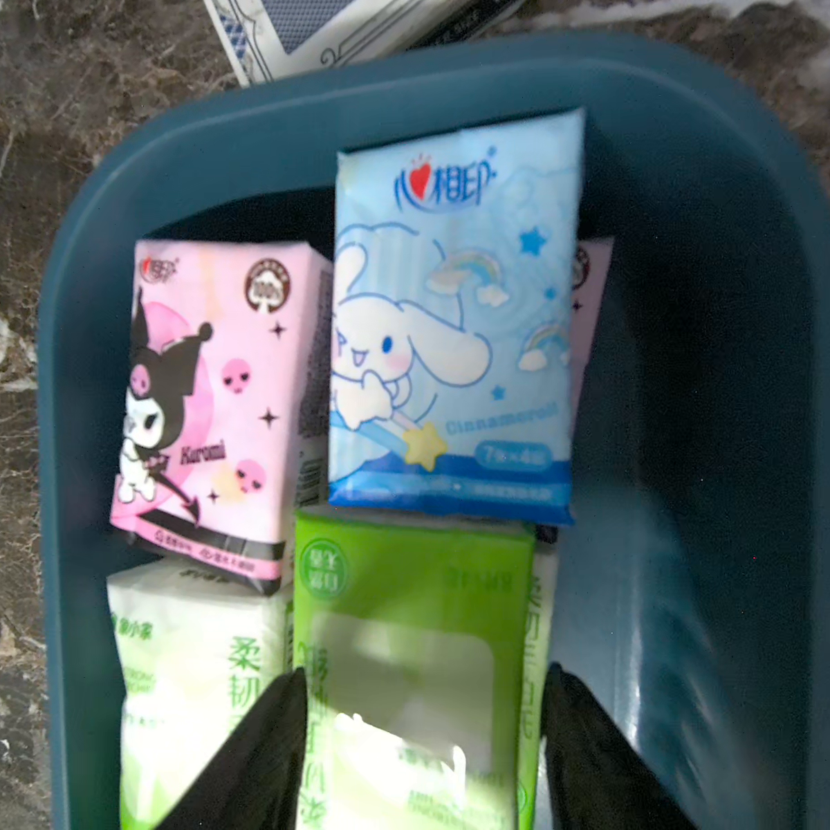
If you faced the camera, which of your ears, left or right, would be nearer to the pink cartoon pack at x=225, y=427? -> right
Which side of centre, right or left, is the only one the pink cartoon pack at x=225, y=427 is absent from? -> right
